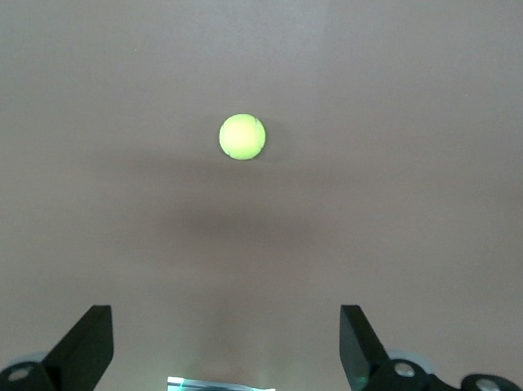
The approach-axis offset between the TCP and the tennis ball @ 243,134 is 36.3 centimeters.
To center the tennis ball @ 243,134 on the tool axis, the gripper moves 0.2 centimeters left and 7.3 centimeters up.
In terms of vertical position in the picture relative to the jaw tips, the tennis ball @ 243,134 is further up.
